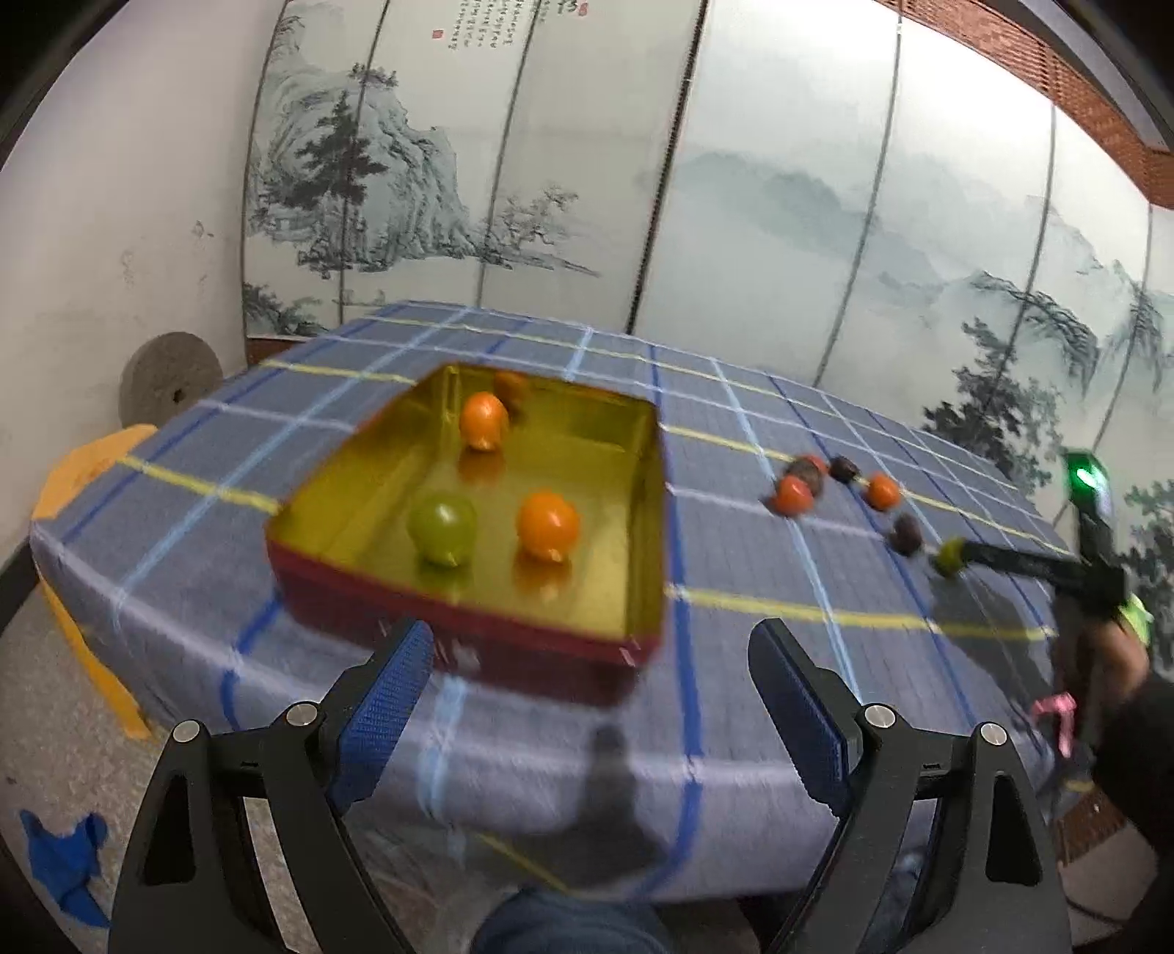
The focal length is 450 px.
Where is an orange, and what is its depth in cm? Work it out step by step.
Position in the image: (548, 521)
Endpoints: (532, 555), (561, 497)
Span in the image = √((561 - 532)² + (555 - 497)²) = 65 px
True span ≈ 3.5 cm
Depth = focal length · true span / span in the image = 450 · 3.5 / 65 = 24.2 cm
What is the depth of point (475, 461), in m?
0.325
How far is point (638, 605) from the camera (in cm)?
22.2
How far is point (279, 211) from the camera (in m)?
1.056
